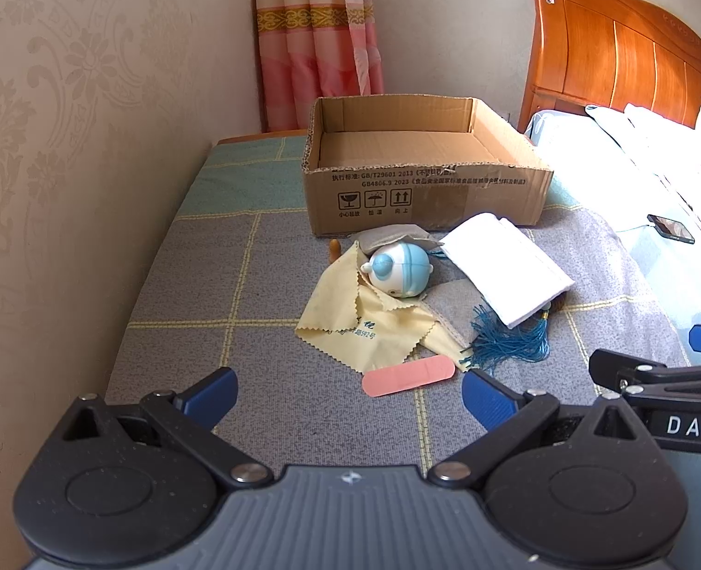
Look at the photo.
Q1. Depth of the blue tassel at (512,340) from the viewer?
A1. 24.6 centimetres.

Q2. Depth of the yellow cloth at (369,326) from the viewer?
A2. 26.9 centimetres.

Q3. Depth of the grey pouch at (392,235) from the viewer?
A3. 28.6 centimetres.

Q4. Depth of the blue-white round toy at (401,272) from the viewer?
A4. 26.0 centimetres.

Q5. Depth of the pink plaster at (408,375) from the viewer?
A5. 23.9 centimetres.

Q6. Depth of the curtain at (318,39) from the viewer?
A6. 70.9 centimetres.

